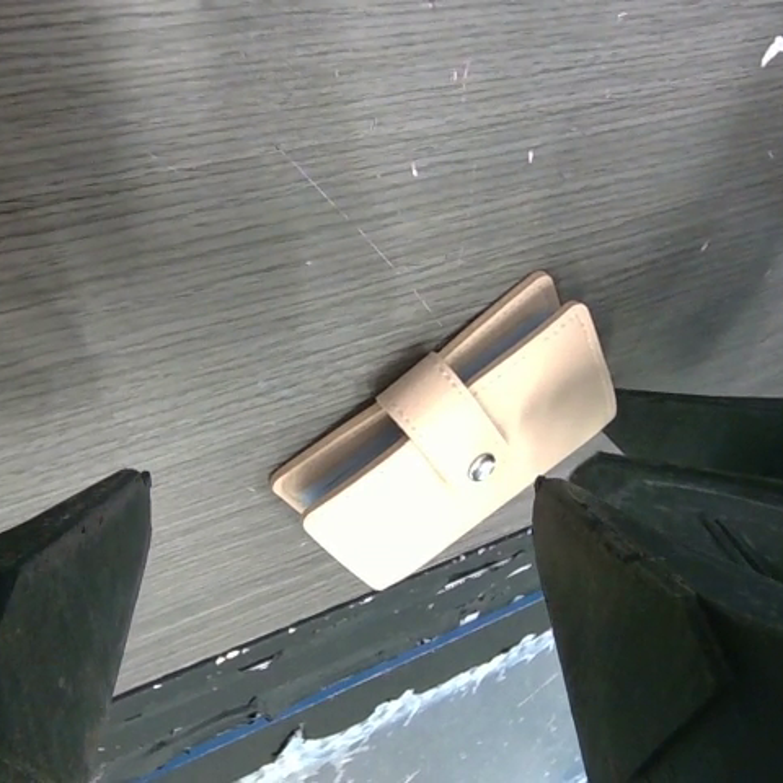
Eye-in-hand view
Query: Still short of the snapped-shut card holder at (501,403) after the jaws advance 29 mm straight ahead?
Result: yes
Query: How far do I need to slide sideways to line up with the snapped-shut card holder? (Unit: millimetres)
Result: 48 mm right
